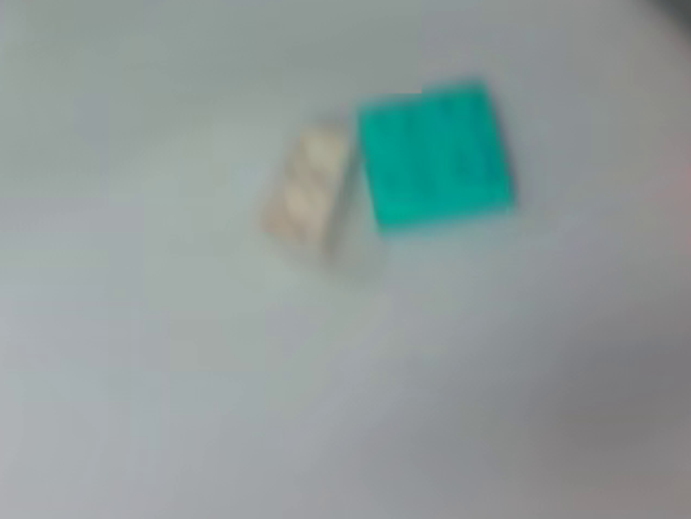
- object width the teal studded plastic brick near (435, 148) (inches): 1.3
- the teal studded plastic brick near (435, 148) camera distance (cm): 31.3
